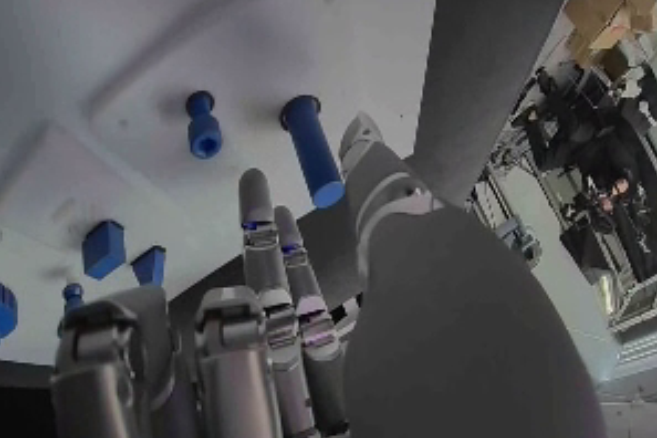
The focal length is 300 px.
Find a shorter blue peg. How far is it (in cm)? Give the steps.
Pixel: (200, 124)
Edges: (202, 91), (206, 157)
Span in the image = √((206 - 202)² + (157 - 91)²) = 66 px
Physical span ≈ 2.3 cm
Distance = focal length · physical span / span in the image = 300 · 2.3 / 66 = 10.5 cm
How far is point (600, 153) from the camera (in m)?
2.085
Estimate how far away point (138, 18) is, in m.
0.069
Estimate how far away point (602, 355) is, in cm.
262.2
